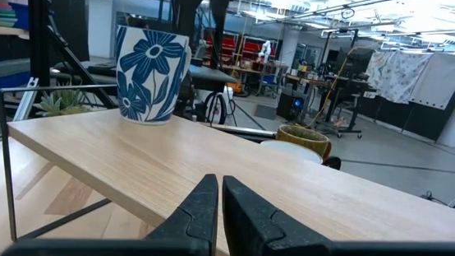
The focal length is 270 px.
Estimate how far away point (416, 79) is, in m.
4.502
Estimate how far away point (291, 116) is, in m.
4.628
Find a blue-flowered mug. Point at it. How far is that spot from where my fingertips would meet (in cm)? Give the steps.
Where the fingertips would meet: pixel (219, 186), depth: about 10.9 cm
Blue-flowered mug: pixel (153, 53), depth: about 28.9 cm
Forward = object depth - fingertip depth = 28.9 - 10.9 = 18.0 cm
Right of the fingertips: about -5.5 cm
Down from the fingertips: about -11.4 cm
Straight-line distance = sqrt(forward^2 + right^2 + down^2) = sqrt(18.0^2 + (-5.5)^2 + (-11.4)^2) = 22.0 cm
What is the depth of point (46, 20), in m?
0.658
